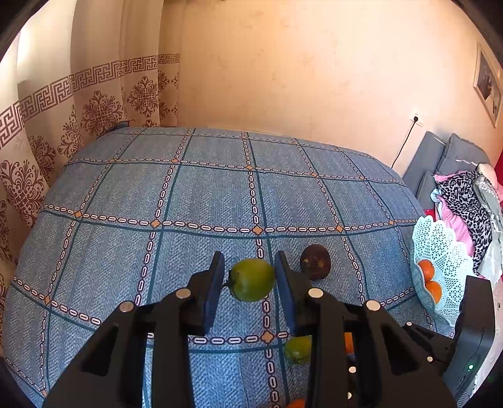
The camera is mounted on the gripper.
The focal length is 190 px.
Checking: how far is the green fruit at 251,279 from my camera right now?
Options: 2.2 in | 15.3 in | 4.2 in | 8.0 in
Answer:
4.2 in
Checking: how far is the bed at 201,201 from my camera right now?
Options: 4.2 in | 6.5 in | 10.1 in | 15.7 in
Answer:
10.1 in
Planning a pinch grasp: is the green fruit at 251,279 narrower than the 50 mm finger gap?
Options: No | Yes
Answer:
Yes
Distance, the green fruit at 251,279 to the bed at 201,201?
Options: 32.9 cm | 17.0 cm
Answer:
17.0 cm
